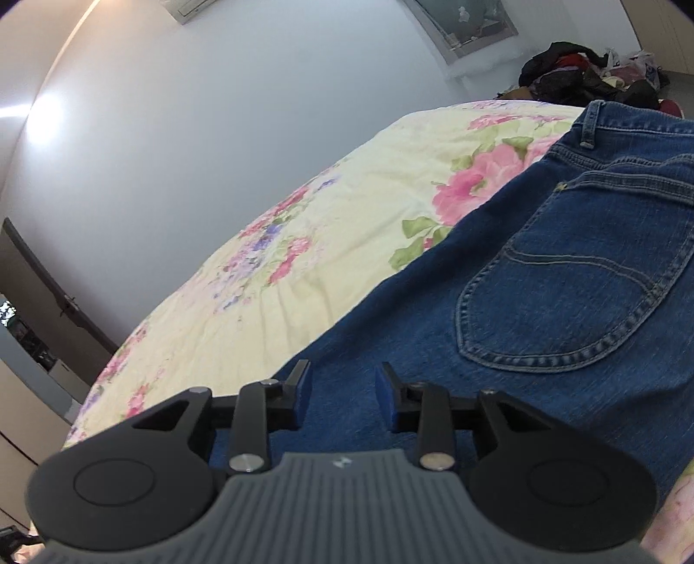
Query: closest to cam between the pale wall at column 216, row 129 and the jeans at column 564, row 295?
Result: jeans
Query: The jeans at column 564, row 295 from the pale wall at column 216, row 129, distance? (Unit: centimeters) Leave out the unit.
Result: 215.4
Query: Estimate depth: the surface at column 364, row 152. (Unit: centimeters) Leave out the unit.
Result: 83.9
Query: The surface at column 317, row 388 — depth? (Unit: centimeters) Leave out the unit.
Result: 25.0
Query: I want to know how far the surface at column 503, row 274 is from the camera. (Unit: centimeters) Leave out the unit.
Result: 21.7
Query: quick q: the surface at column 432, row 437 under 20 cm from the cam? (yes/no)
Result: yes
